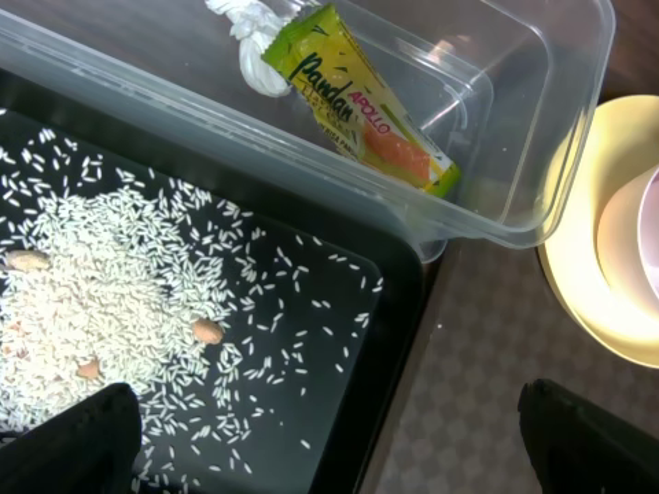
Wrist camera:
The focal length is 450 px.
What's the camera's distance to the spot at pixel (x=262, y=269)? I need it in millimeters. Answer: 262
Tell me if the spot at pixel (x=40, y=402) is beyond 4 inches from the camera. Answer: Yes
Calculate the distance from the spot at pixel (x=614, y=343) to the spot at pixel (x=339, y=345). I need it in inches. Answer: 7.3
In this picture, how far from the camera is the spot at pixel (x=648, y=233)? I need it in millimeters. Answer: 272
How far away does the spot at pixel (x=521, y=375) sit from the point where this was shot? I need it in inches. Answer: 11.4
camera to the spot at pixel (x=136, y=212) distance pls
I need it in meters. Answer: 0.251
